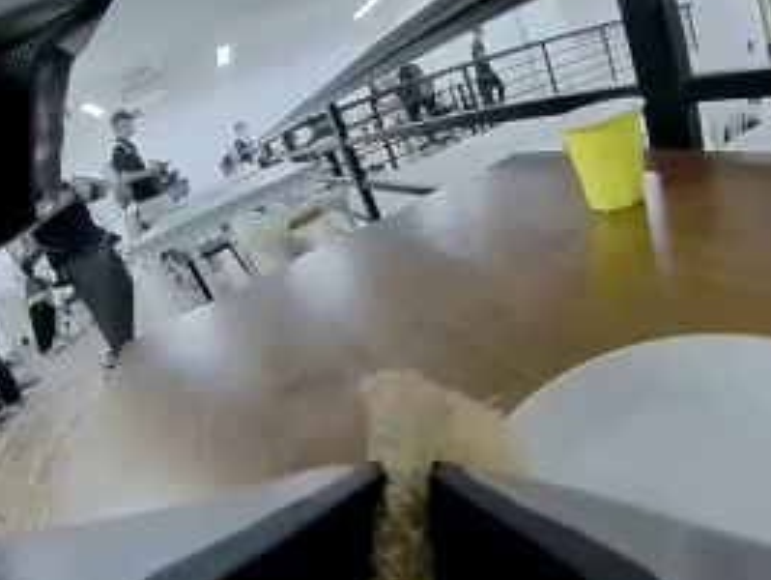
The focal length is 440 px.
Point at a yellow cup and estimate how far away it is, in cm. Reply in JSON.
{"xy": [604, 137], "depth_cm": 30.8}
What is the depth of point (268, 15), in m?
3.811
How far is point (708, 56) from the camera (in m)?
4.723
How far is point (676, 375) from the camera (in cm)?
15.0
